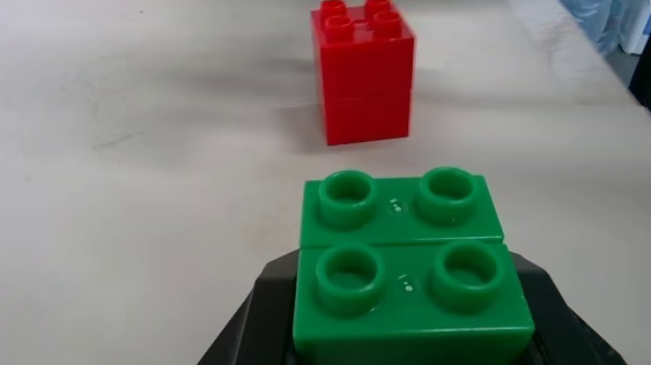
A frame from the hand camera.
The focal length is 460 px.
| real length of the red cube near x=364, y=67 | 4.6 cm |
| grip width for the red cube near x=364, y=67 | 3.1 cm |
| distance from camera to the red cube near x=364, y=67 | 14.6 cm |
